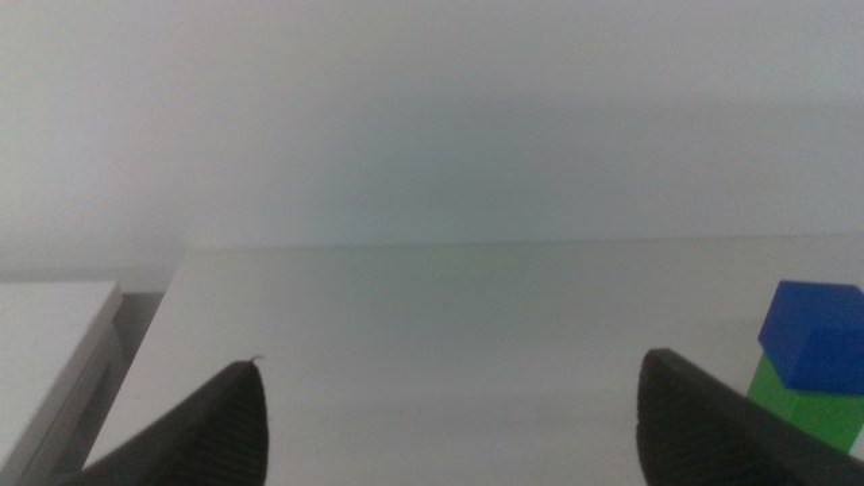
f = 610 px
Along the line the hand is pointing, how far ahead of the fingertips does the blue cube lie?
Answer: Estimated 22.0 cm.
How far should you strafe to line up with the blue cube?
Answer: Probably 22.1 cm to the right.
